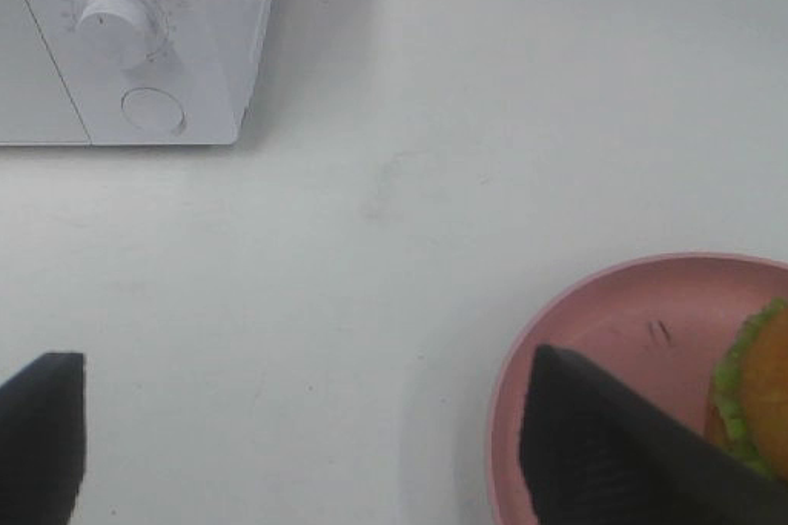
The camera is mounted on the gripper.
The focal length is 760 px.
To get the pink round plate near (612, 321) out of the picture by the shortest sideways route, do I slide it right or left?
right
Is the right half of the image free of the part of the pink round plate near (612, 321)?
no
